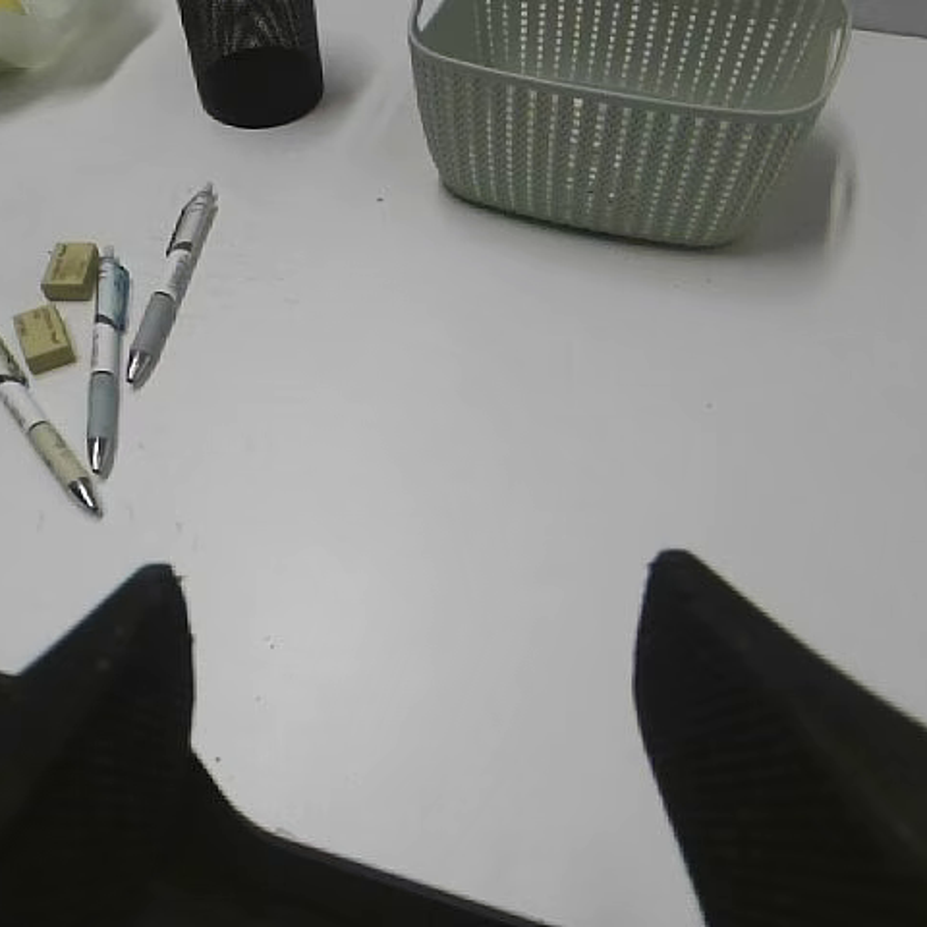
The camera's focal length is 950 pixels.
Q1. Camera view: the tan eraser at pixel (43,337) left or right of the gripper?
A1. left

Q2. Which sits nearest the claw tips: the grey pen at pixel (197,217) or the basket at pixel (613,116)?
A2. the basket

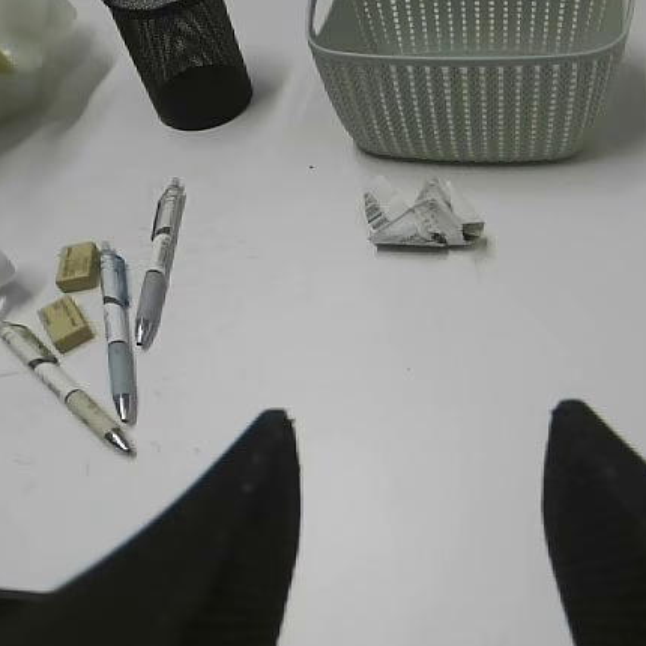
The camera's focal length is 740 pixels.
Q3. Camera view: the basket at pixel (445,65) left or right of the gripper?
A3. right

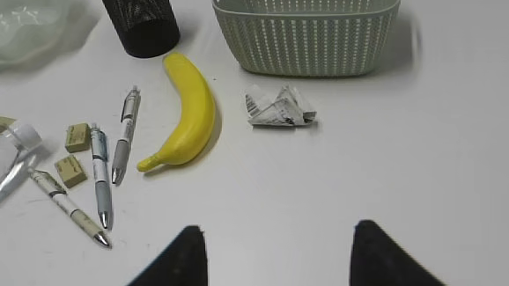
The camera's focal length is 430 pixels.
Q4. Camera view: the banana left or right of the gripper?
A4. left

